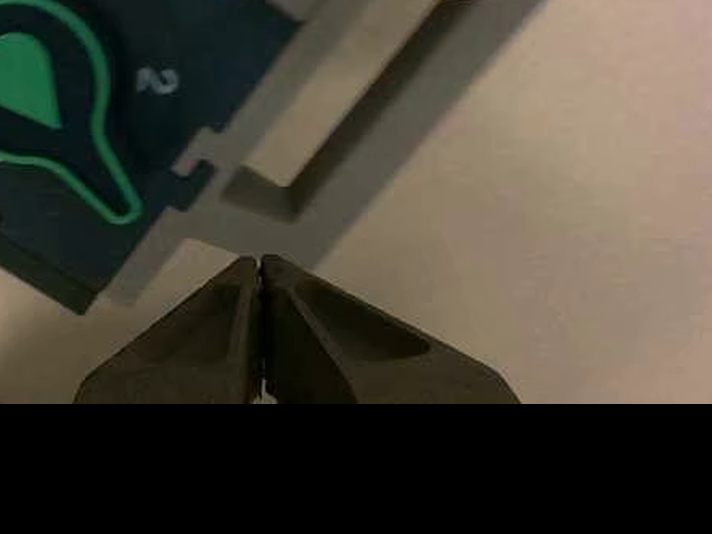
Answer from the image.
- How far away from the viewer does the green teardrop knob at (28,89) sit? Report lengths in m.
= 0.152
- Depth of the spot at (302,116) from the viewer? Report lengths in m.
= 0.262
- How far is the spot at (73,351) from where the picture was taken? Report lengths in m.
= 0.304
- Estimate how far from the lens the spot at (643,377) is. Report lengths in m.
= 0.353
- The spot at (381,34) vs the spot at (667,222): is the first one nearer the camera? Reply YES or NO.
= YES
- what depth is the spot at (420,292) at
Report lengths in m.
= 0.318
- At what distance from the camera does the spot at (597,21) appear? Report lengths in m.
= 0.282
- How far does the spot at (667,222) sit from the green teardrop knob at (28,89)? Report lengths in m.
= 0.271
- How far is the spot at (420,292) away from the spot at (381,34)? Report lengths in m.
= 0.119
